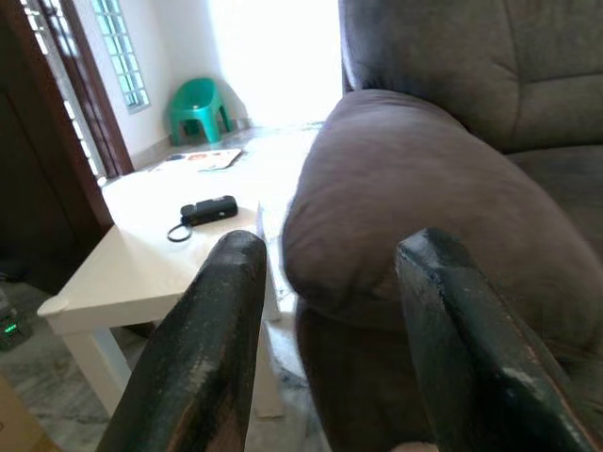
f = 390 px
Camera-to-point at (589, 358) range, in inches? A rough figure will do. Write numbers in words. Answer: eleven inches
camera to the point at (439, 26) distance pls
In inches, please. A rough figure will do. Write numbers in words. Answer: twenty-seven inches
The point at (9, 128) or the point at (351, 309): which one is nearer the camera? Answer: the point at (351, 309)
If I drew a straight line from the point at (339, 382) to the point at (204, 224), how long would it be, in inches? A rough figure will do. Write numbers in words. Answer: twenty-one inches
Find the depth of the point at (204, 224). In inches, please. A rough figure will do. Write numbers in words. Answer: thirty-two inches
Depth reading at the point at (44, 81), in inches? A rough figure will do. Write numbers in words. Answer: twenty-nine inches
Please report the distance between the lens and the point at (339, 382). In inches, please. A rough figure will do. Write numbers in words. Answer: fifteen inches
